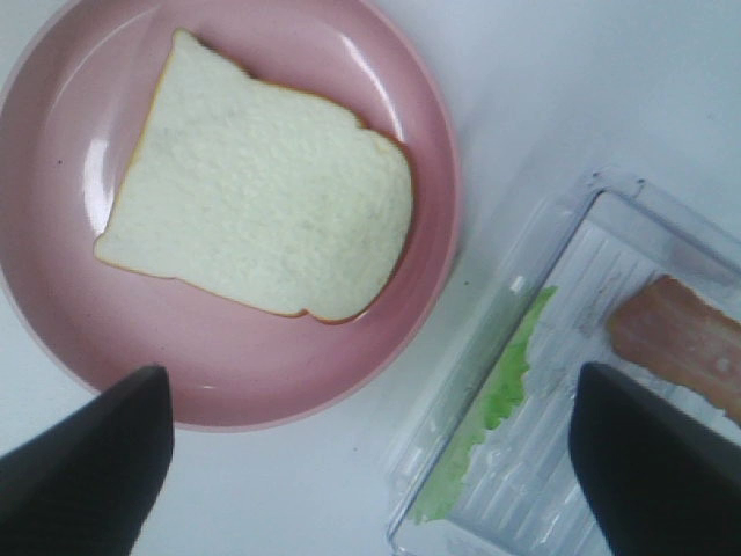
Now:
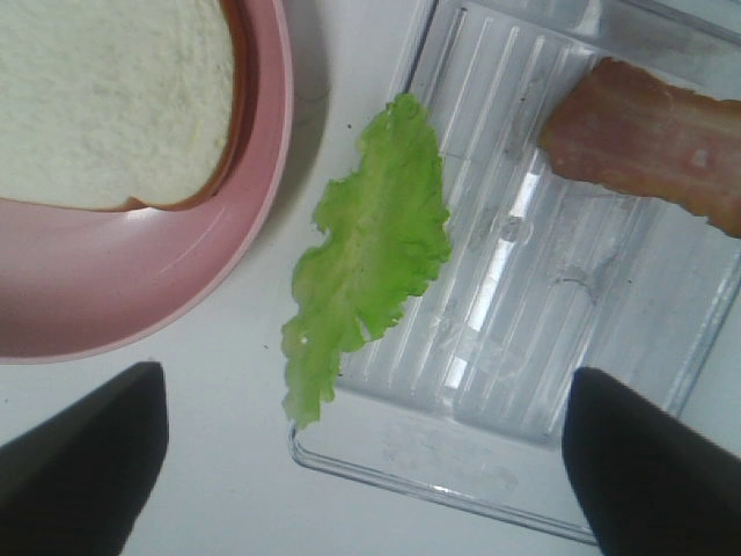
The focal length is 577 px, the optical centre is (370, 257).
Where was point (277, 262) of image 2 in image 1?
[383, 377]
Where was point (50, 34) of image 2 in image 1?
[284, 178]
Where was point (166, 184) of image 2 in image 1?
[332, 304]
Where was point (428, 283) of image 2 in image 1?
[501, 420]
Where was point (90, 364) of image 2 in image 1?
[204, 434]
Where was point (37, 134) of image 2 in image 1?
[249, 248]
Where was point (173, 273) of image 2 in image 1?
[305, 372]
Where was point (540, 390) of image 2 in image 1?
[568, 528]
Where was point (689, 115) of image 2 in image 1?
[719, 331]
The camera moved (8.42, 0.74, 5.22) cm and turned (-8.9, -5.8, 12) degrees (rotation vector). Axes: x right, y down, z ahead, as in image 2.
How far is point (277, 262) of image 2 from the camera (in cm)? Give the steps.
In image 1: (383, 377)
Lens distortion: small
Without the rotation = (383, 377) rotated by (8.9, 5.8, -12) degrees = (456, 276)
Parallax in x = 456 - 277 = 179 px
Pixels from centre = 456 - 370 = 86 px
Depth = (focal length × move right - pixels from centre × move ahead) / parallax = (577 × 8.42 - 86 × 5.22) / 179 = (4858.34 - 448.92) / 179 = 4409.42 / 179 = 24.6 cm
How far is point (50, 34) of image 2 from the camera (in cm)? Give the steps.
In image 1: (284, 178)
Lens distortion: small
Without the rotation = (284, 178) rotated by (8.9, 5.8, -12) degrees = (317, 100)
Parallax in x = 317 - 50 = 267 px
Pixels from centre = 317 - 370 = -53 px
Depth = (focal length × move right - pixels from centre × move ahead) / parallax = (577 × 8.42 - (-53) × 5.22) / 267 = (4858.34 - (-276.66)) / 267 = 5135 / 267 = 19.2 cm
